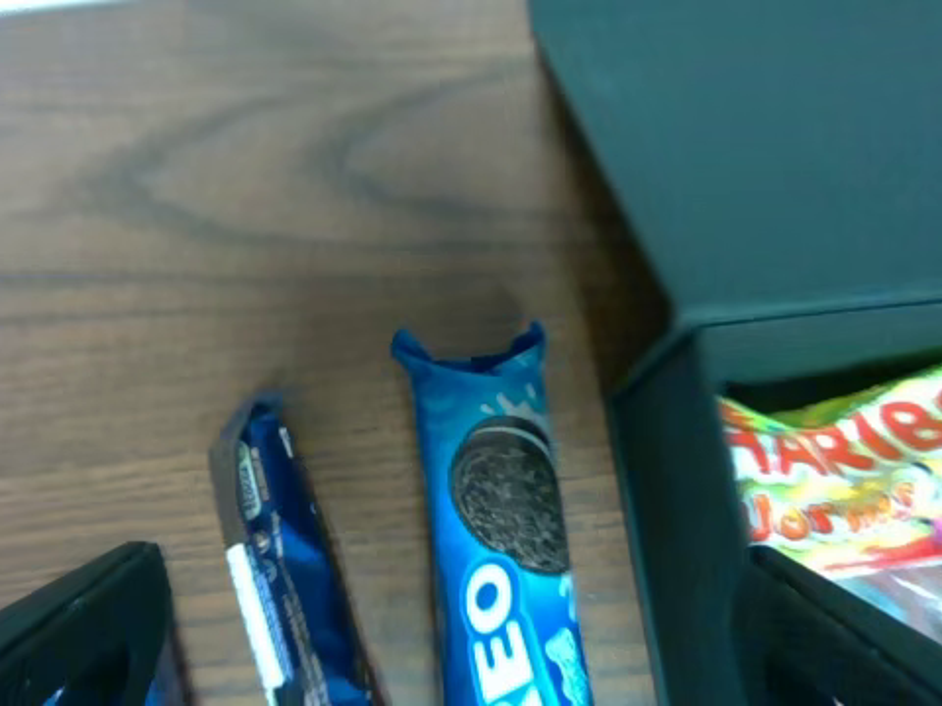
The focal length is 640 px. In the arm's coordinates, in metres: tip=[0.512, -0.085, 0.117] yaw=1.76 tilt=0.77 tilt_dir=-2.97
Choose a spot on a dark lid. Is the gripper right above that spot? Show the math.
Dark lid: pixel (829, 136)
Where the gripper would land: (434, 570)
Error right in the picture ≈ 0.126 m
Error up in the picture ≈ 0.135 m
Picture right, in the arm's axes = (cos(yaw), sin(yaw)) = (cos(1.76), sin(1.76)) = (-0.188, 0.982)
Picture up, in the arm's axes = (-sin(yaw), cos(yaw)) = (-0.982, -0.188)
Move = error right × picture right + error up × picture up = 0.126 × (-0.188, 0.982) + 0.135 × (-0.982, -0.188) = (-0.156, 0.098) m
Target = tip + move = (0.512, -0.085) + (-0.156, 0.098) = (0.356, 0.013) m
Length of the move = √((-0.156)² + 0.098²) = 0.184 m
Lined up (within 0.02 m)? 0.184 ≥ 0.02, so no
